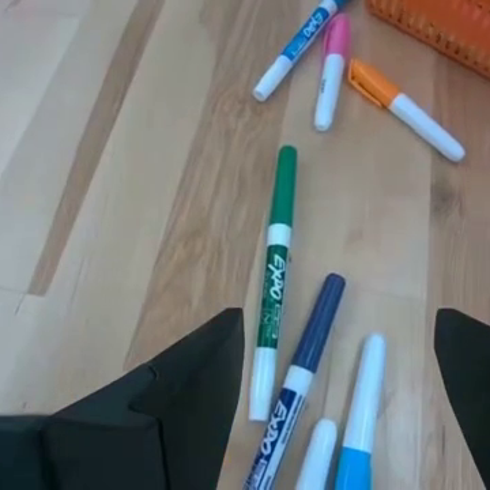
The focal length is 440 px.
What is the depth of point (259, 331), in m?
0.20
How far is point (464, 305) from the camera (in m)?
0.22
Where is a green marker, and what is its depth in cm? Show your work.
Position in the image: (286, 172)
Endpoints: (259, 419), (288, 146)
Span in the image = √((288 − 259)² + (419 − 146)²) = 275 px
Actual span ≈ 13.5 cm
Depth = focal length × actual span / span in the image = 440 × 13.5 / 275 = 21.6 cm
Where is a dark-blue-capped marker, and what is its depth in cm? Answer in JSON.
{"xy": [311, 349], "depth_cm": 19.4}
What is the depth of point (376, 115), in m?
0.26
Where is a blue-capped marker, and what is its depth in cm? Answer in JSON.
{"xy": [316, 27], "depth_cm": 27.2}
